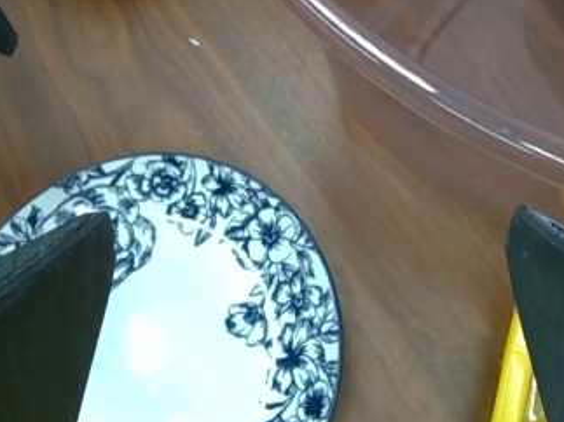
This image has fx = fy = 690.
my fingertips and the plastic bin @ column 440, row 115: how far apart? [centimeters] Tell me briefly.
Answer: 10.6 centimetres in a straight line.
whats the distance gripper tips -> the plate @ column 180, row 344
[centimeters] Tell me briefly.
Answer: The plate @ column 180, row 344 is 24.5 centimetres away.
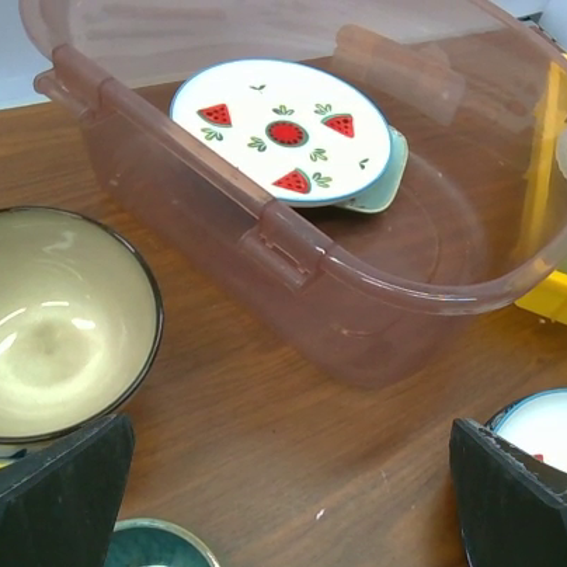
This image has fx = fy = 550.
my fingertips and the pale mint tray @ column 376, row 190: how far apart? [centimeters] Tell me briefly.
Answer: 39.9 centimetres in a straight line.
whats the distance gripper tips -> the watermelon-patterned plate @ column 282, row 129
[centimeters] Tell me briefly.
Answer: The watermelon-patterned plate is 43.3 centimetres away.
